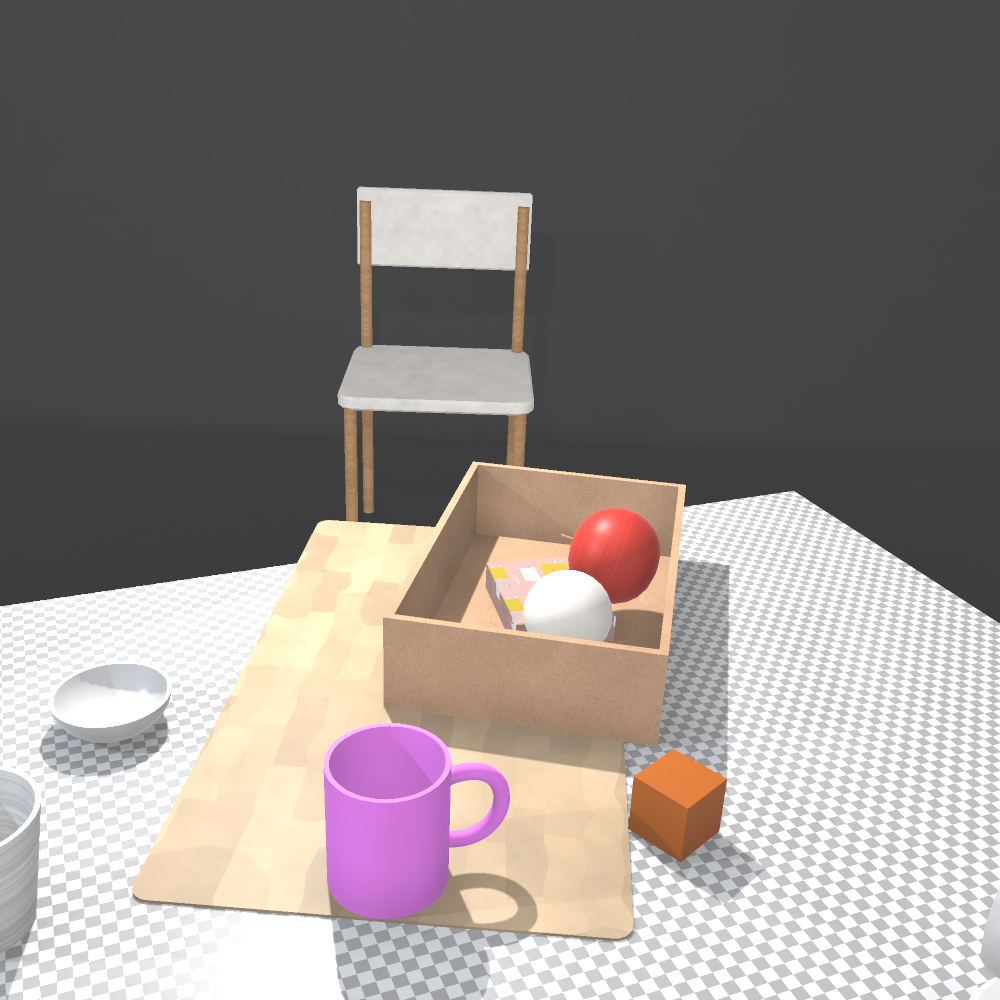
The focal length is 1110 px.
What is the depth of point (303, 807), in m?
0.711
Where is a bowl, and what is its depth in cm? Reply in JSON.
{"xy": [111, 700], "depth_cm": 80.3}
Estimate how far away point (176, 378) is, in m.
3.415
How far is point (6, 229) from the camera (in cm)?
322.5
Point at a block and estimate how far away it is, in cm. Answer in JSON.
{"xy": [677, 804], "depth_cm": 66.7}
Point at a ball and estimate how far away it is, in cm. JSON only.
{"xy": [568, 606], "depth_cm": 80.7}
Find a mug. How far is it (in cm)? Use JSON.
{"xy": [398, 835], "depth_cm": 60.5}
